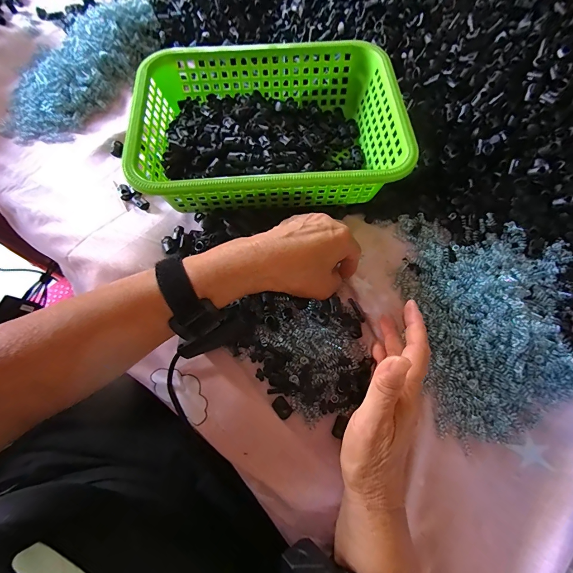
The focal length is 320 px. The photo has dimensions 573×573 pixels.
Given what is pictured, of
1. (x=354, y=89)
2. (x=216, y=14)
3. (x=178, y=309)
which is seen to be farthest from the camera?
(x=216, y=14)

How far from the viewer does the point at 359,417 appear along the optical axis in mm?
232

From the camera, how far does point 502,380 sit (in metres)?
0.311

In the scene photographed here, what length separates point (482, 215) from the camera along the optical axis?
1.248ft

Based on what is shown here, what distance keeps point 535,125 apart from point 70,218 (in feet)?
1.772

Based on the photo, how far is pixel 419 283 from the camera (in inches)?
14.18

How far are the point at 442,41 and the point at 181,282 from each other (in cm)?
40.9

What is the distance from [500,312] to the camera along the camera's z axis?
0.321 meters

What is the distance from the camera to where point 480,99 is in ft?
1.206

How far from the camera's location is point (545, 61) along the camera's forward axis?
34.6cm

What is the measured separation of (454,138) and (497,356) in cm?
25.1

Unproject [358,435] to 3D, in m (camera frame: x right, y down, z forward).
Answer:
(0.050, 0.105, 0.227)

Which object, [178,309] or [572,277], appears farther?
[572,277]

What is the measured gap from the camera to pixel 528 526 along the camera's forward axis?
0.889 feet

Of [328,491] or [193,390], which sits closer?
[328,491]

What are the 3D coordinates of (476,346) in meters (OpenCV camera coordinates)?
(0.186, 0.059, 0.317)

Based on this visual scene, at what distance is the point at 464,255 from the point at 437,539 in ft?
0.887

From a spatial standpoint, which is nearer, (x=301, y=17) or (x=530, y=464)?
(x=530, y=464)

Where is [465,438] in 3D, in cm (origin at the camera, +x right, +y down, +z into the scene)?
(16.8, 14.2, 30.3)

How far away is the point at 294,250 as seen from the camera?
0.855ft

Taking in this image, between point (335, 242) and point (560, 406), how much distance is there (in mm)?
272

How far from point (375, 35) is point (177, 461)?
545 millimetres

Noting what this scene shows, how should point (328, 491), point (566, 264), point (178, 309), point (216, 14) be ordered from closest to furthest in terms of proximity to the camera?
1. point (178, 309)
2. point (328, 491)
3. point (566, 264)
4. point (216, 14)
